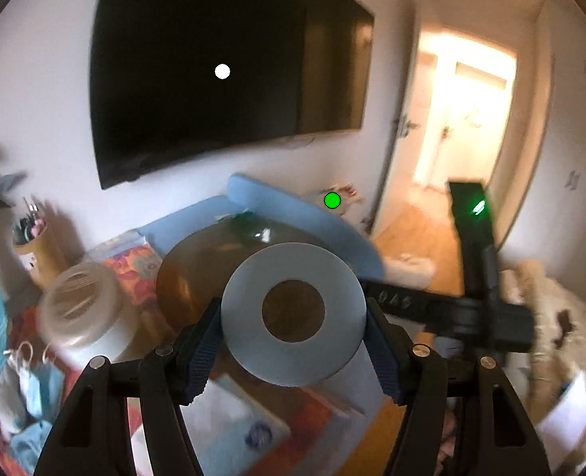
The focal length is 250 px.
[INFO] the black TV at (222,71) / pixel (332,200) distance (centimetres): 77.6
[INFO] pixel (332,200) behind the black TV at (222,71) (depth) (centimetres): 69.3
